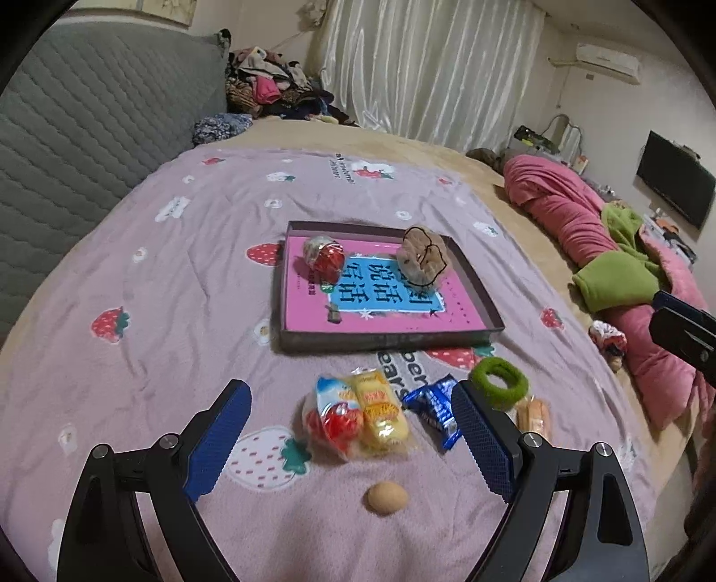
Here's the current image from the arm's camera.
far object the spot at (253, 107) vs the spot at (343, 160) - The spot at (253, 107).
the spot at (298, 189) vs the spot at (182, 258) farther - The spot at (298, 189).
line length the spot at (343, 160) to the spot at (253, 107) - 0.992 m.
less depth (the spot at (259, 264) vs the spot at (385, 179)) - The spot at (259, 264).
